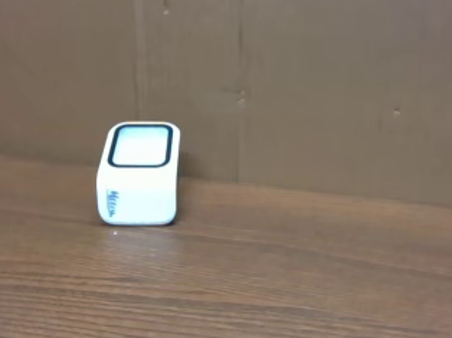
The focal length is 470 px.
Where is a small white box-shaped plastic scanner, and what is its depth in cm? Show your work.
Pixel: (138, 169)
Edges: (98, 174), (176, 174)
Span in the image = 176 - 98 = 78 px
Actual span: about 8.7 cm
Depth = focal length * actual span / span in the image = 470 * 8.7 / 78 = 52.4 cm
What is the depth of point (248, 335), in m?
0.37
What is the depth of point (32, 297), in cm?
41.6
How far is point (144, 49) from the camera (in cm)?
62.3
